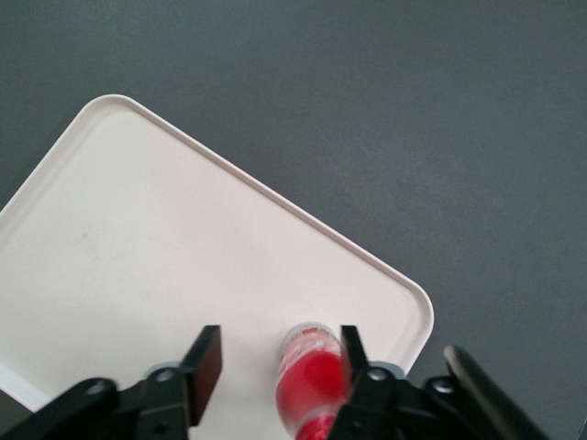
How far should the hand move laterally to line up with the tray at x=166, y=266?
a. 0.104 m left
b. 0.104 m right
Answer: a. 0.104 m left
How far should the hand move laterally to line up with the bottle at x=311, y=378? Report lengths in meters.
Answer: 0.017 m right
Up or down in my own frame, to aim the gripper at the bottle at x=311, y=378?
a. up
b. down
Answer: b. down
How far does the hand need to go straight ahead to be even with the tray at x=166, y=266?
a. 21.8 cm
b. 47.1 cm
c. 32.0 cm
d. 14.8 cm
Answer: d. 14.8 cm
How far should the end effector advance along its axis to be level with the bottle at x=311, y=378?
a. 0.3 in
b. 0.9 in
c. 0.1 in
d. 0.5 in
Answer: b. 0.9 in
